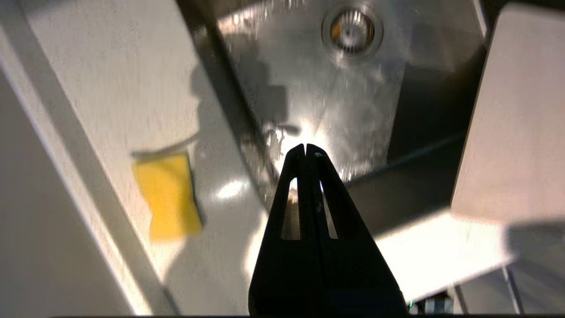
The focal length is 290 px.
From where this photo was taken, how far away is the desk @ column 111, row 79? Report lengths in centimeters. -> 31.9 centimeters
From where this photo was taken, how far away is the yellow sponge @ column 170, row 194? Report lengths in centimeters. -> 33.2 centimeters
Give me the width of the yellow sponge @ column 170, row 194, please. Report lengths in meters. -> 0.057 meters
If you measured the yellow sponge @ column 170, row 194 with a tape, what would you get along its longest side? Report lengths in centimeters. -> 10.1 centimeters
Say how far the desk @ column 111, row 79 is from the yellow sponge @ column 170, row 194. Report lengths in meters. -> 0.146 meters
